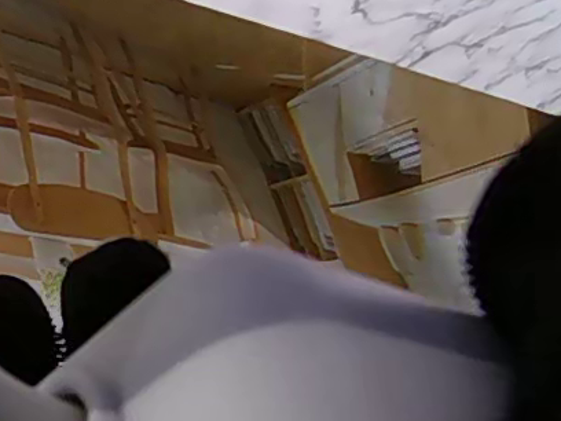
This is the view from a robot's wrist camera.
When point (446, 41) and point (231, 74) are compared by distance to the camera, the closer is point (446, 41).
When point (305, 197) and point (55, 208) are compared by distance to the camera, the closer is point (55, 208).
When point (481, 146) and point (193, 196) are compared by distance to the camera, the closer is point (193, 196).
